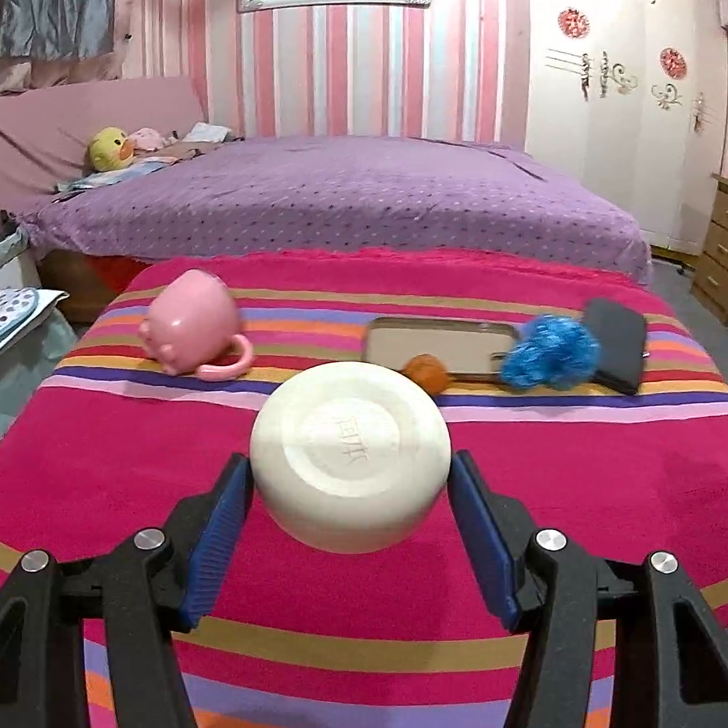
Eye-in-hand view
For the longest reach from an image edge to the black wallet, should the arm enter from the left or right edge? Left.
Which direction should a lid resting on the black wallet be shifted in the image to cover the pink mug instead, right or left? Left.
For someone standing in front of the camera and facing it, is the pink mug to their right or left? Right.
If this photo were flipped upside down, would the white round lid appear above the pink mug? Yes.
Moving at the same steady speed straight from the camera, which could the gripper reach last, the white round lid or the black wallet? The black wallet.
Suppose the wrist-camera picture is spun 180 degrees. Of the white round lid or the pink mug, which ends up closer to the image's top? The white round lid.
